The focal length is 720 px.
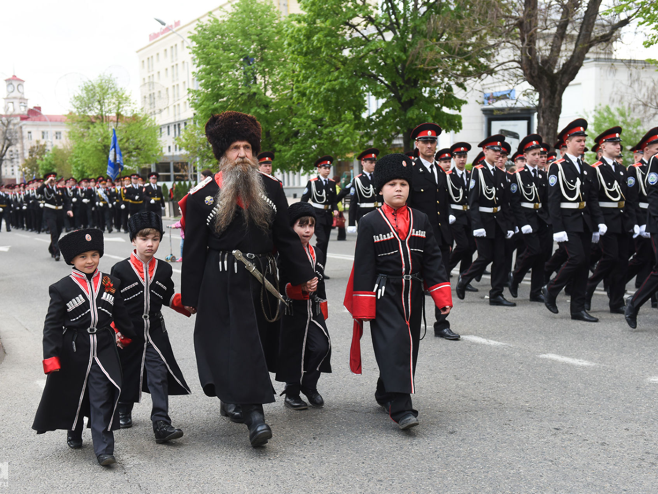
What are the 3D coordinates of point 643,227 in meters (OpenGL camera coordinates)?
(3.83, 0.24, -8.78)

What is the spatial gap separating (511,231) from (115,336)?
6.65 m

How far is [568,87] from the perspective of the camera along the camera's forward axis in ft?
133

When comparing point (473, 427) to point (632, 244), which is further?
point (632, 244)

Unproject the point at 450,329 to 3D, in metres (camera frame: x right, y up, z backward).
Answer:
(1.28, -0.87, -7.59)

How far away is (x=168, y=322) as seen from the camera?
8781 mm

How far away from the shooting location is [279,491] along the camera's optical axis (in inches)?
148

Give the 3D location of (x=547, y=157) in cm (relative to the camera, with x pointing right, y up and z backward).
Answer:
(350, 143, -1154)

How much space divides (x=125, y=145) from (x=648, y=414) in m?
58.8

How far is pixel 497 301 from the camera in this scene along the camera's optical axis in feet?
30.7

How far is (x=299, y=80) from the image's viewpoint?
22428 millimetres

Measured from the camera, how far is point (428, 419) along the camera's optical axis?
4.90 m

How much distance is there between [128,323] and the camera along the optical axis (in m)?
4.52

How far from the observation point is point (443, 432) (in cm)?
462

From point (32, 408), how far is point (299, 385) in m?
2.05

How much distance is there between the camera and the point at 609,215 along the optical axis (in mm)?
8644

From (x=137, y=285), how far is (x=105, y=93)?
61.0m

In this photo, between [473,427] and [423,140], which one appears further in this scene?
[423,140]

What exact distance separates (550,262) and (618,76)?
35446 mm

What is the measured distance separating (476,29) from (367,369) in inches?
437

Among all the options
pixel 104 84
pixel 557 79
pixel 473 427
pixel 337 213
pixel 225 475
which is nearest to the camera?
pixel 225 475

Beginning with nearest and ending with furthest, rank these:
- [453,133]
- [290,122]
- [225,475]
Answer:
1. [225,475]
2. [290,122]
3. [453,133]

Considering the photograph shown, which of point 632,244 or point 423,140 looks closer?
point 423,140
